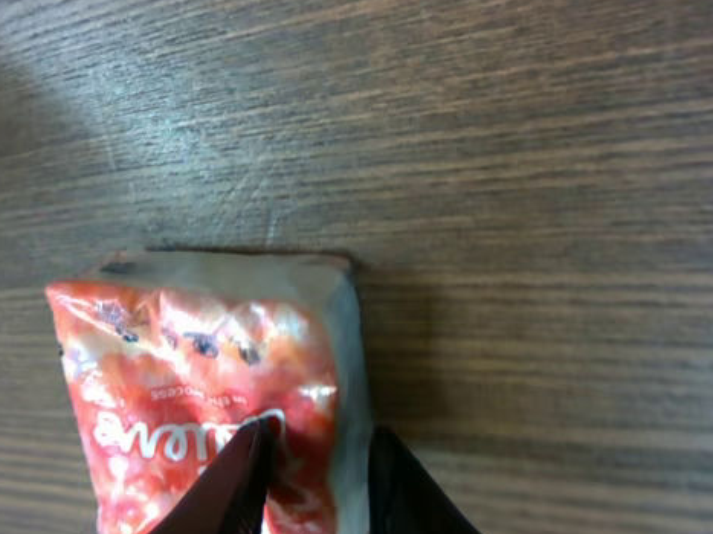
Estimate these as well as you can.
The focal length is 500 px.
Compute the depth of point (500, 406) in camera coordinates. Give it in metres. 0.095 m.
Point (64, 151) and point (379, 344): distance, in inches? 3.3 in.
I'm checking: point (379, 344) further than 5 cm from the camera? Yes.
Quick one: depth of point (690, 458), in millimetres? 88 mm.
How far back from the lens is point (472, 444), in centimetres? 9.8 cm.
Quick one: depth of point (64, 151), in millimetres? 109 mm.
